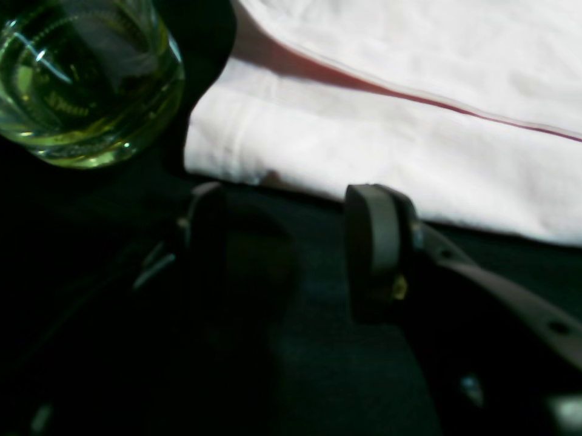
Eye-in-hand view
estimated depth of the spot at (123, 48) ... 0.150 m
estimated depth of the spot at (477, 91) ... 0.154 m
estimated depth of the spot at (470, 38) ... 0.168 m
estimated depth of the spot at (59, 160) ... 0.164 m
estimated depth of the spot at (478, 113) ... 0.150 m
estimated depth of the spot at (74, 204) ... 0.169 m
